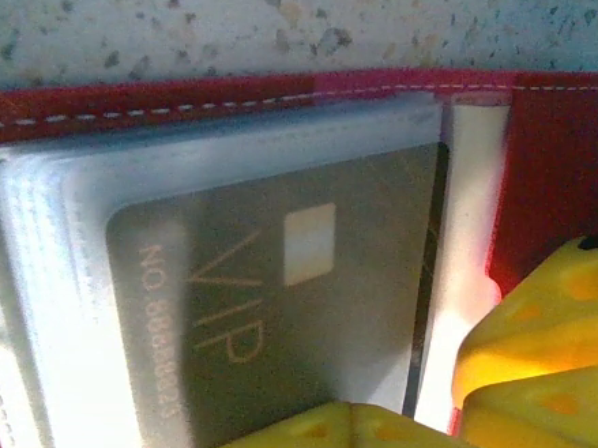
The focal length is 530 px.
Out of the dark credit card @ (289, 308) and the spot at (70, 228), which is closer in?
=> Should be the spot at (70, 228).
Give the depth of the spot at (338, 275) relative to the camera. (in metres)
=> I'd estimate 0.080m.
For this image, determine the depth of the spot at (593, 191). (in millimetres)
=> Its depth is about 124mm.
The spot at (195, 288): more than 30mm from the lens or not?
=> Yes
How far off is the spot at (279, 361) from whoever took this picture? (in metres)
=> About 0.078m from the camera.
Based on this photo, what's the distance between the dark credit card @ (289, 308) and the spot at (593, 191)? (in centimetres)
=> My estimate is 9.0cm.
